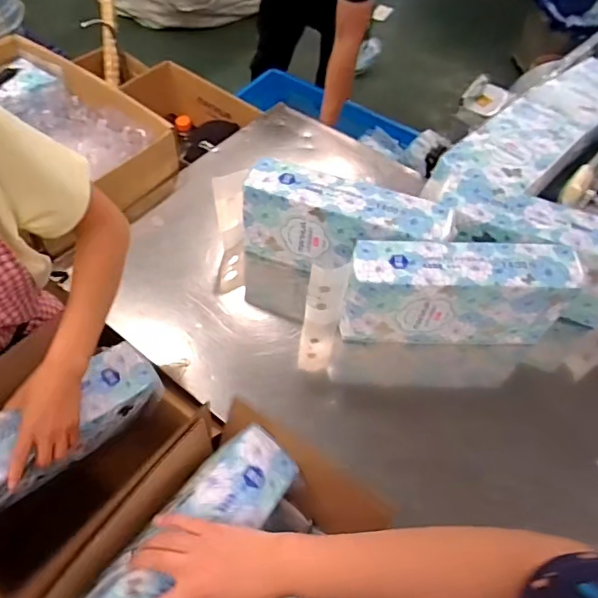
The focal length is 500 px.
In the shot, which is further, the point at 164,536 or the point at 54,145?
the point at 54,145

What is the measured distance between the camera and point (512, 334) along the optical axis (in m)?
0.896

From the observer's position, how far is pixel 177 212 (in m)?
1.032

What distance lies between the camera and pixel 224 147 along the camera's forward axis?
119.0 cm

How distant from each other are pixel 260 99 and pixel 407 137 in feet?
1.737

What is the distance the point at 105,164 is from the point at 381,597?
95.6 cm

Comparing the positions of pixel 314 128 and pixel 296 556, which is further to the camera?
pixel 314 128

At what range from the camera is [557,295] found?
0.799m

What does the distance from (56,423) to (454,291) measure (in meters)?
0.599

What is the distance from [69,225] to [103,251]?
5.3 cm

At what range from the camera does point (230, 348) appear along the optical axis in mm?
882

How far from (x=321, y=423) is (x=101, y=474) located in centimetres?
53.3

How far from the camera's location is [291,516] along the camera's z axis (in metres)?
0.670

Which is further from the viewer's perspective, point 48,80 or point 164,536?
point 48,80

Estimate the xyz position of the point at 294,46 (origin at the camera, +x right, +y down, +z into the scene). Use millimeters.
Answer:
(-31, -935, 2077)

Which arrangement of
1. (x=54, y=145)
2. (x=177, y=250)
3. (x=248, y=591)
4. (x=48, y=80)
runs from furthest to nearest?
(x=48, y=80) → (x=177, y=250) → (x=54, y=145) → (x=248, y=591)

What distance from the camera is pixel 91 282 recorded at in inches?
25.78

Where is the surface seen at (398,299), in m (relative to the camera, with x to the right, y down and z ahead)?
(0.150, 0.005, 0.801)

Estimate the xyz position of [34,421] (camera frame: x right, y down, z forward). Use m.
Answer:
(-0.333, 0.154, 0.595)

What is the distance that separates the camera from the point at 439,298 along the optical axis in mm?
809

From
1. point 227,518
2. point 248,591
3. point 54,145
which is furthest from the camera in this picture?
point 54,145

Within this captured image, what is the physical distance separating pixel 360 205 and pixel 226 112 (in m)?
0.662

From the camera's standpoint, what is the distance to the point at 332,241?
0.911 meters
